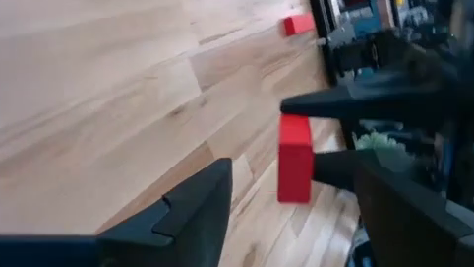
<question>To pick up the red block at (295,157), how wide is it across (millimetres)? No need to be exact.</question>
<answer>16 mm</answer>
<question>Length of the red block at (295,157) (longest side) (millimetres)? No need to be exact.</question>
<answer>48 mm</answer>
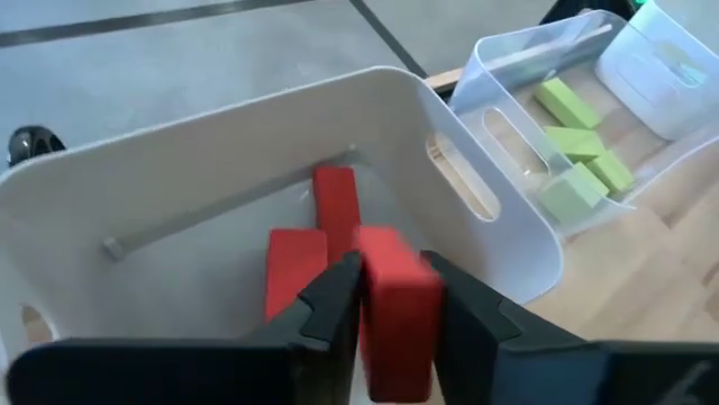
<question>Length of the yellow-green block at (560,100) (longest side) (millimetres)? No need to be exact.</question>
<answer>60 mm</answer>
